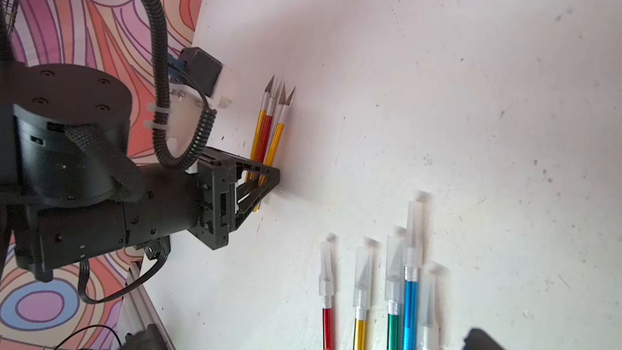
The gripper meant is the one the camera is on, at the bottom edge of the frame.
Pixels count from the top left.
depth of the translucent protective cap at (x=364, y=275)
No need to be exact. Reply in plain English. 242 millimeters.
Looking at the image, how far left or right of the fingertips is the translucent protective cap at (x=364, y=275)? No need to be exact. Reply in plain English. Best guess: 38 millimeters right.
